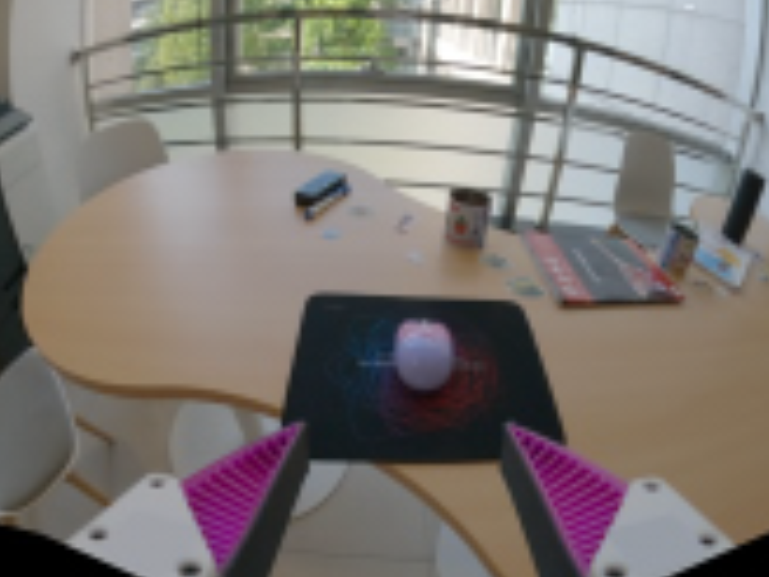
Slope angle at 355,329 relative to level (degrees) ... 0°
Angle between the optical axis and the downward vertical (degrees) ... 52°
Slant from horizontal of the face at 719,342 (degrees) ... 0°
